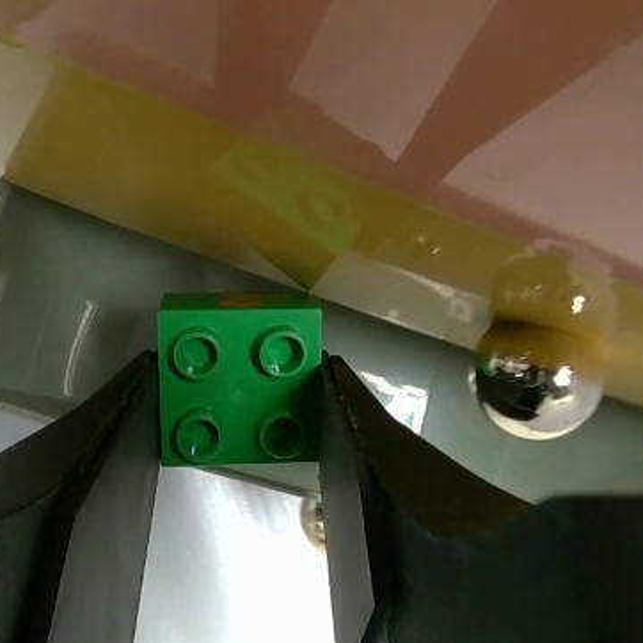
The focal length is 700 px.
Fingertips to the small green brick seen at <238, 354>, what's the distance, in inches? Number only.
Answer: 0.6
